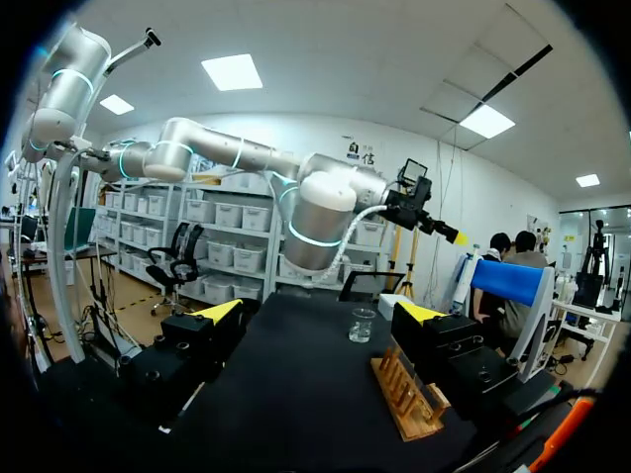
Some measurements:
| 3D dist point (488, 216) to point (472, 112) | 1.8 meters |
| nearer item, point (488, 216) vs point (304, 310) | point (304, 310) |
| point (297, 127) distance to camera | 2.5 meters |
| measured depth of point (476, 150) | 2.4 meters |
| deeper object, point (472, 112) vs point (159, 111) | point (159, 111) |
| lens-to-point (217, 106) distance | 2.4 meters |
